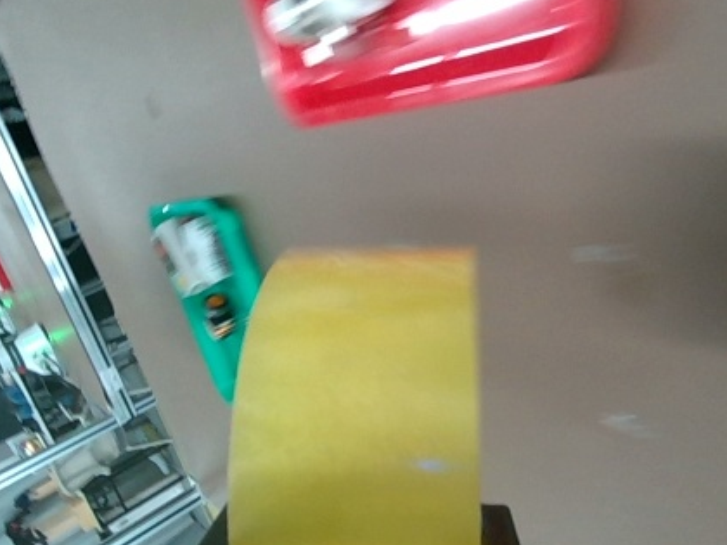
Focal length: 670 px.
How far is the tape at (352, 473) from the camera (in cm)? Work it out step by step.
Actual size ~ 5.3 cm
Edge pixels: (229, 471), (478, 471)
Size in the image = 478 - 229 = 249 px
Distance from the camera = focal length * actual size / size in the image = 670 * 5.3 / 249 = 14.3 cm
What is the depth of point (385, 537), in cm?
14.1
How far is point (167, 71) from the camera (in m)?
0.80
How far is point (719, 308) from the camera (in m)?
0.38
